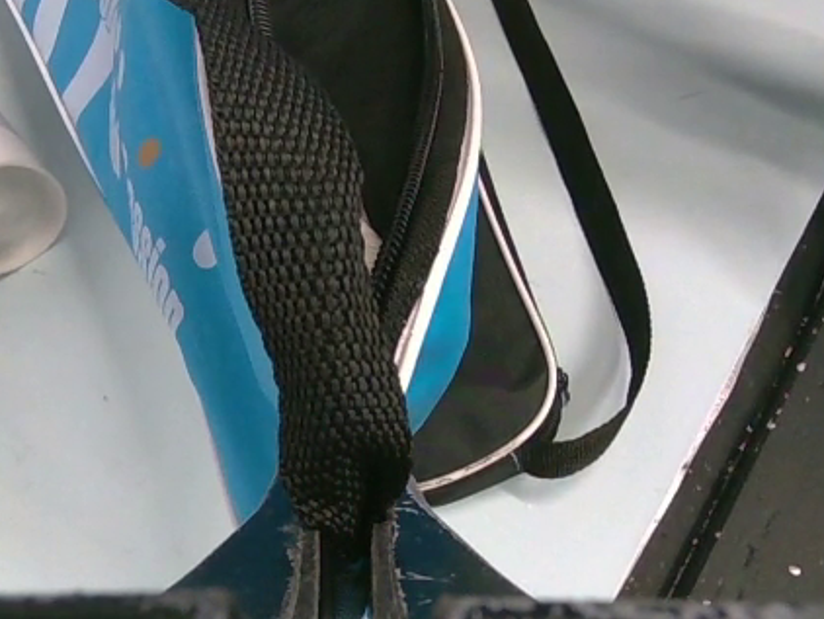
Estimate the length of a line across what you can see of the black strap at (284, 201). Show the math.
Physical size ≈ 2.0 cm
Edges: (228, 219), (361, 178)
Size in the image = sqrt((361 - 228)^2 + (219 - 178)^2) = 139 px
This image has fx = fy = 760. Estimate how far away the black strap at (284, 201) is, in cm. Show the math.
Distance from the camera = focal length * physical size / size in the image = 760 * 2.0 / 139 = 10.9 cm
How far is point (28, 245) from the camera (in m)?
0.386
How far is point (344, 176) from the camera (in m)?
0.107
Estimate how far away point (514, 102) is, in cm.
41.3
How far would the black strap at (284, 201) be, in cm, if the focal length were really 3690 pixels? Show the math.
Distance from the camera = focal length * physical size / size in the image = 3690 * 2.0 / 139 = 53.1 cm
